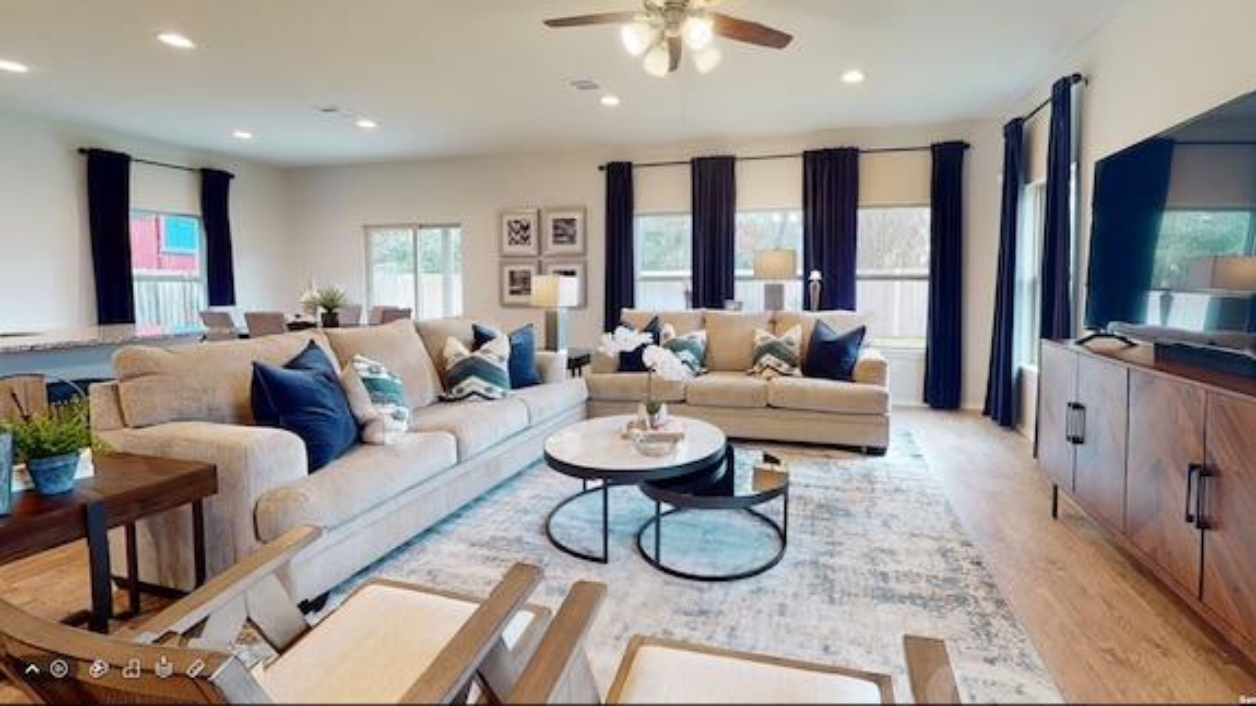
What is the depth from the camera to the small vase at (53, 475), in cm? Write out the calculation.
Opposite edges: (24, 464), (81, 454)
Actual size across the view ≈ 16.8 cm
Apparent size = √((81 - 24)² + (464 - 454)²) = 58 px
Focal length ≈ 560 px
Distance from the camera = focal length × actual size / apparent size = 560 × 16.8 / 58 = 162.2 cm
